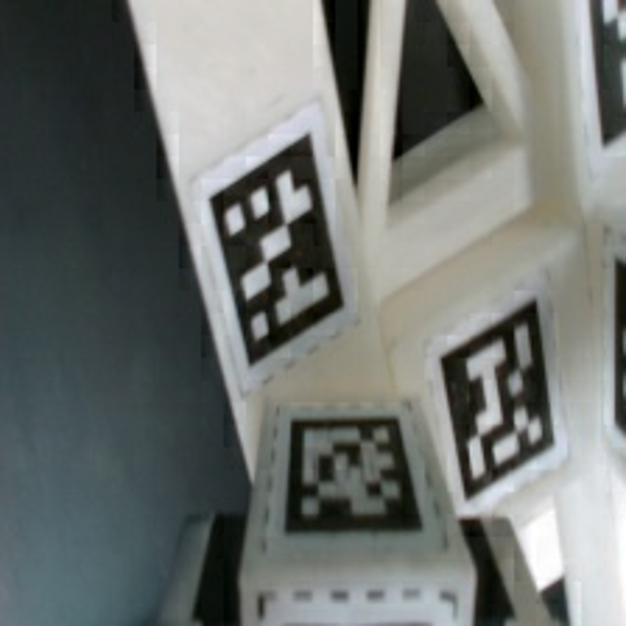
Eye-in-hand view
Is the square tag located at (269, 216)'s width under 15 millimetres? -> No.
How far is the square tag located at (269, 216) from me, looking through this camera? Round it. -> 8 centimetres.
